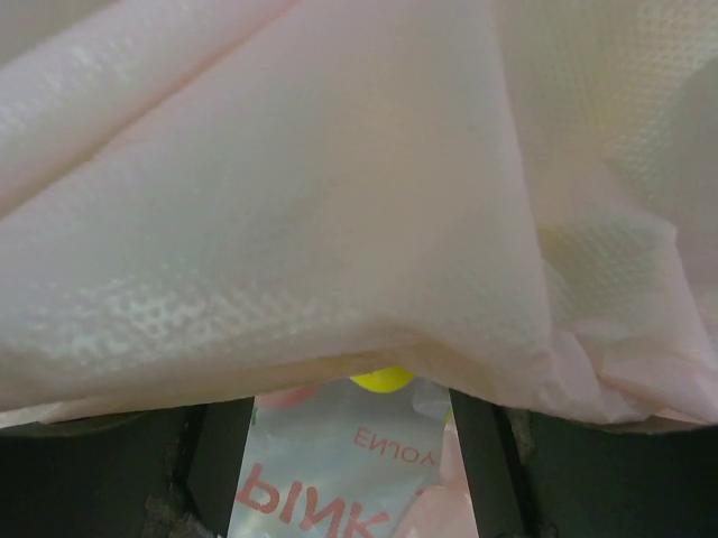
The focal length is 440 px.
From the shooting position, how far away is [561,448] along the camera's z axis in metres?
0.07

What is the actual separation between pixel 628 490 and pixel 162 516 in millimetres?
73

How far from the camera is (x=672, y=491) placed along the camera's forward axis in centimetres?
4.8

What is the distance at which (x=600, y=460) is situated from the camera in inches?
2.19

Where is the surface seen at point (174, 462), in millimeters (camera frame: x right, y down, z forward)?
(-34, 36, 81)

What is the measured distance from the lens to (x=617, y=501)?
0.06m

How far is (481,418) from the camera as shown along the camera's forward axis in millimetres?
107

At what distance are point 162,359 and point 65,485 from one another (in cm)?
2.1

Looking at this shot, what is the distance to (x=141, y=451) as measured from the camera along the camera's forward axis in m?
0.07

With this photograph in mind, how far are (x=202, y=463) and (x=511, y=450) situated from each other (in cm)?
6.5

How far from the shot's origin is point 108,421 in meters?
0.07

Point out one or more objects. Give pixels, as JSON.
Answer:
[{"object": "yellow fruit", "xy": [381, 380]}]

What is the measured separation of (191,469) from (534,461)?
0.218 feet

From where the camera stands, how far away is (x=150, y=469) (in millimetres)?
72

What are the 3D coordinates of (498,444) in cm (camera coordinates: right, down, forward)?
(3.1, 3.8, 9.5)
